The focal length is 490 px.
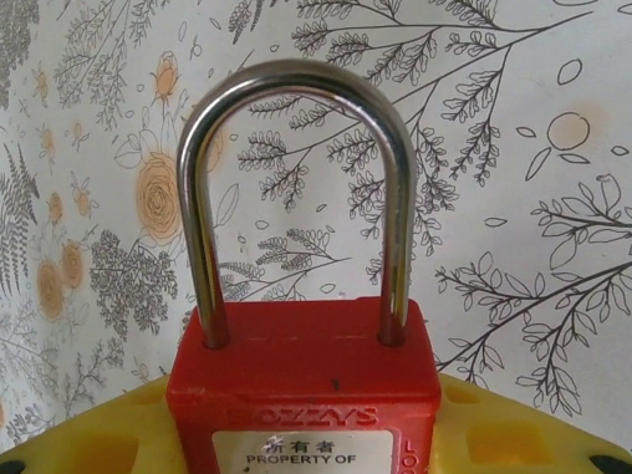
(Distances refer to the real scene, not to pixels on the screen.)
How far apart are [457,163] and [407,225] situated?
0.07 meters

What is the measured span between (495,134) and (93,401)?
27.3cm

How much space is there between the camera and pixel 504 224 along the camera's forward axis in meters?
0.13

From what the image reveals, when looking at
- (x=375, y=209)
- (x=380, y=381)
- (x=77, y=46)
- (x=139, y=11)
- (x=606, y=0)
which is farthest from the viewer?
(x=77, y=46)

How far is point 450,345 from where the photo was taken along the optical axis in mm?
141

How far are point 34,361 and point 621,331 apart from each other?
366 mm

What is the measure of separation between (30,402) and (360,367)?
1.231 ft

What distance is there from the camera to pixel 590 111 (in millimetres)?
112

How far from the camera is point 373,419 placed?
0.236ft

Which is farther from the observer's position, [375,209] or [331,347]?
[375,209]

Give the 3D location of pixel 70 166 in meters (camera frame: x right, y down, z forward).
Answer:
(-0.146, -0.042, 0.281)

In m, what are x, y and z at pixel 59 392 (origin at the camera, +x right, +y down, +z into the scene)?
(-0.173, 0.105, 0.323)

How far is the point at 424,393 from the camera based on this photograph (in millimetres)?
71

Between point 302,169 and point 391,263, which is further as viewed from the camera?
point 302,169

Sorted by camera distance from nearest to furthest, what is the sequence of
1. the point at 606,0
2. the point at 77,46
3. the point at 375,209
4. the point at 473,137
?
1. the point at 606,0
2. the point at 473,137
3. the point at 375,209
4. the point at 77,46

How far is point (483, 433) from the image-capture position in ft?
0.24

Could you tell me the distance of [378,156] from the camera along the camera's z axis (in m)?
0.15

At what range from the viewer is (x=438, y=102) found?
5.33 inches

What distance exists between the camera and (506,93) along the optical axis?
0.12m

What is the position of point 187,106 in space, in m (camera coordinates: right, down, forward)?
(-0.056, -0.056, 0.206)

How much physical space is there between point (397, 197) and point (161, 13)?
0.19 metres

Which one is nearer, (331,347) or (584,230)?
(331,347)

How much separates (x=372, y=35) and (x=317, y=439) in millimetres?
118
